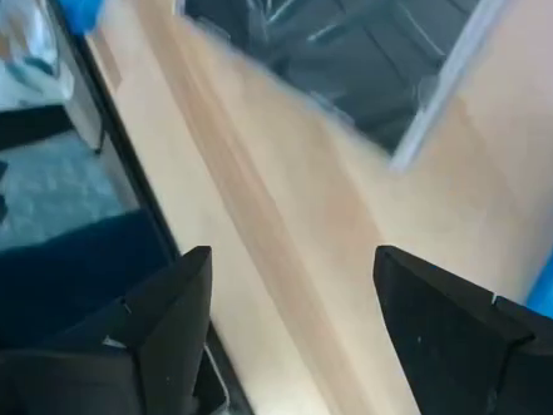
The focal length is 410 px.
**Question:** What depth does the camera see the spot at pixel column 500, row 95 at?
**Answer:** The spot at pixel column 500, row 95 has a depth from the camera of 11.4 cm.

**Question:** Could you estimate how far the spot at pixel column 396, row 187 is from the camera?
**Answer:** The spot at pixel column 396, row 187 lies at roughly 14.3 cm from the camera.

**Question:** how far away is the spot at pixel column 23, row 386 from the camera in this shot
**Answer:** The camera sees the spot at pixel column 23, row 386 at a depth of 3.4 cm.

